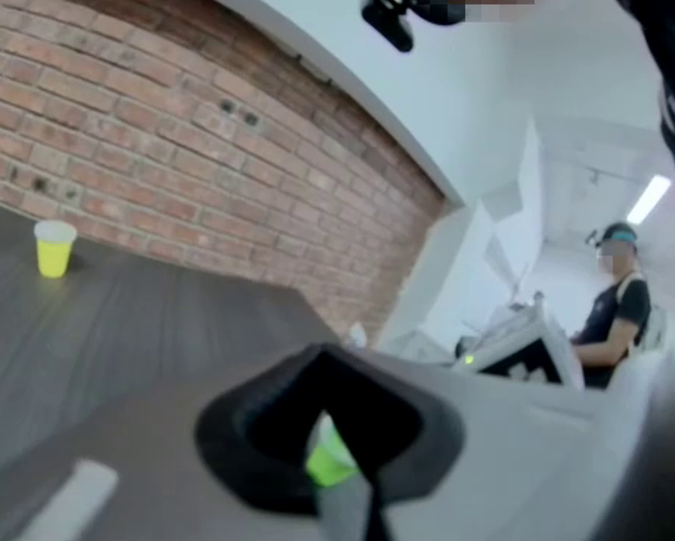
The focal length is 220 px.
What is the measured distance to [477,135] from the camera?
0.873m

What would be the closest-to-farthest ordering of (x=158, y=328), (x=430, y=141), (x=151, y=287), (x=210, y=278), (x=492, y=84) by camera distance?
(x=158, y=328) → (x=151, y=287) → (x=210, y=278) → (x=430, y=141) → (x=492, y=84)

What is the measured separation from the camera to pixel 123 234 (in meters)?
0.399

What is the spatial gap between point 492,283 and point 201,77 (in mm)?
3032

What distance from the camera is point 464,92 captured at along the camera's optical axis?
0.703 m

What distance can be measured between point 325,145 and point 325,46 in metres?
0.284

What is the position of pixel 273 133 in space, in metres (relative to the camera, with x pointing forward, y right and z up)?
(0.510, -0.168, 0.363)

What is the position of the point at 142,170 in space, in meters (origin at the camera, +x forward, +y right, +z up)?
(0.370, -0.448, 0.215)

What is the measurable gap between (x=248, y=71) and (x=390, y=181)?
630 mm

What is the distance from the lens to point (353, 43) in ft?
1.273

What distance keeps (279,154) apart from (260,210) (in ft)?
0.550

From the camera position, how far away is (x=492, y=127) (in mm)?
931

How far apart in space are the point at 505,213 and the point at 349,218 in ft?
3.400

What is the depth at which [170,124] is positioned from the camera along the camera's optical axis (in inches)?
14.24

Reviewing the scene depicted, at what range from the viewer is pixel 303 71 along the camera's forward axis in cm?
46.8

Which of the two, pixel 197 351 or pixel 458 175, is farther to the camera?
pixel 458 175

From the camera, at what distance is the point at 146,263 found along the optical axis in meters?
0.427

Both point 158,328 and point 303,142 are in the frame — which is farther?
point 303,142

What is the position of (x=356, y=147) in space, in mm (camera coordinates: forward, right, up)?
(677, 70, 411)

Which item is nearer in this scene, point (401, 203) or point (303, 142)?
point (303, 142)

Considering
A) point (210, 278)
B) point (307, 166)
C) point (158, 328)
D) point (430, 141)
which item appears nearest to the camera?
point (158, 328)

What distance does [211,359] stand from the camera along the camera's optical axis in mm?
317

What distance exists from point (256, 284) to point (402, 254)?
72.6 centimetres
